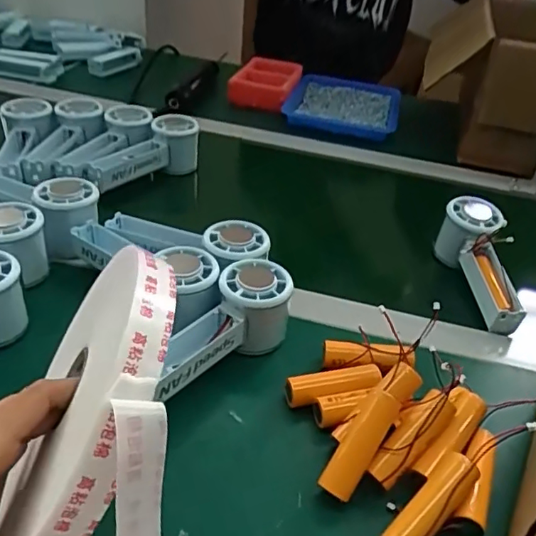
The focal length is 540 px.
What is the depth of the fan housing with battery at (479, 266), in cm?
54.3
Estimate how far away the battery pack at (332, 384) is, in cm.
41.2
